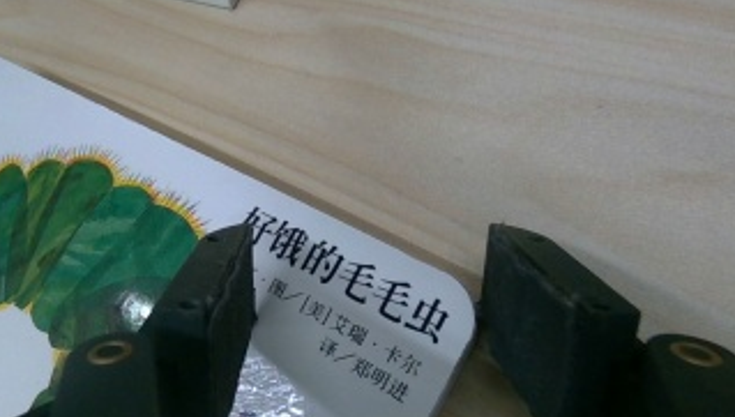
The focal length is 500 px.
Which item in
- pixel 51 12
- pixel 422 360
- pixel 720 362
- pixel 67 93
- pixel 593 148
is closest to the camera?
pixel 720 362

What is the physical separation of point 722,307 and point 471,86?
72 mm

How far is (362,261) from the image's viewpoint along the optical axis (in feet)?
0.341

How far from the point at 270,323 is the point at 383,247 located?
3.2cm

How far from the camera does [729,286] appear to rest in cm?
10.3

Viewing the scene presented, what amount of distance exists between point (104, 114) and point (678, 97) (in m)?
0.158

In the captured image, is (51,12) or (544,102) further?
(51,12)

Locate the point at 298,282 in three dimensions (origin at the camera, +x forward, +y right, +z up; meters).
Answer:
(0.103, -0.014, -0.015)

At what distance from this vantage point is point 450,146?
0.127 metres

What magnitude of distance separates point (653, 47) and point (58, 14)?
199 millimetres

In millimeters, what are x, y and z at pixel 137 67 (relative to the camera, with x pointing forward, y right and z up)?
(165, -78, 48)

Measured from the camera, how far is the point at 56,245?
14.6 cm

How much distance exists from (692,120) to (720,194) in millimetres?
17

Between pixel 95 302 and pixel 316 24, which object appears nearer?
pixel 95 302

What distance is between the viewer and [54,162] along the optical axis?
0.511 ft

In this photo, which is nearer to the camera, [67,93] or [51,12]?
[67,93]

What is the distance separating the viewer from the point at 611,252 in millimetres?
110

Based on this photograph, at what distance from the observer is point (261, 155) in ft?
0.461

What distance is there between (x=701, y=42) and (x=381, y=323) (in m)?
0.096

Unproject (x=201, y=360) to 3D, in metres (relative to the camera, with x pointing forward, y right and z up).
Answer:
(0.069, -0.024, -0.022)

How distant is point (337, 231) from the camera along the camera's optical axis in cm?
11.9

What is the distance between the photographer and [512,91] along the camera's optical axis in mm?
127

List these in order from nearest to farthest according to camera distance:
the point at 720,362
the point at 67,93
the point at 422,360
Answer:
the point at 720,362, the point at 422,360, the point at 67,93
